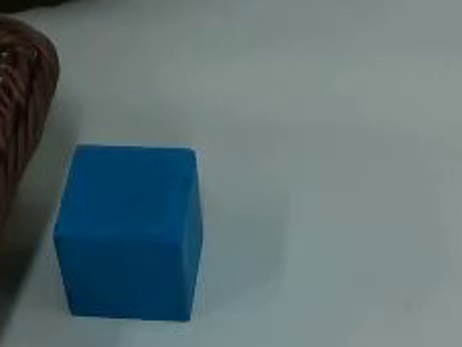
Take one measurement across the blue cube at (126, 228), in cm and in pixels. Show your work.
Actual size ≈ 6.8 cm
Edges: (124, 318), (128, 147)
Apparent size = √((128 - 124)² + (318 - 147)²) = 171 px
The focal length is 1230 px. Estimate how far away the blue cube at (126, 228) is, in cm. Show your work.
Distance from the camera = focal length × actual size / apparent size = 1230 × 6.8 / 171 = 48.9 cm
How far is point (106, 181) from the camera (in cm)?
47.7
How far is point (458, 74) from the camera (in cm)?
58.1
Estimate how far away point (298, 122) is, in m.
0.57
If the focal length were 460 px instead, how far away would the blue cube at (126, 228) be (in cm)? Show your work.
Distance from the camera = focal length × actual size / apparent size = 460 × 6.8 / 171 = 18.3 cm
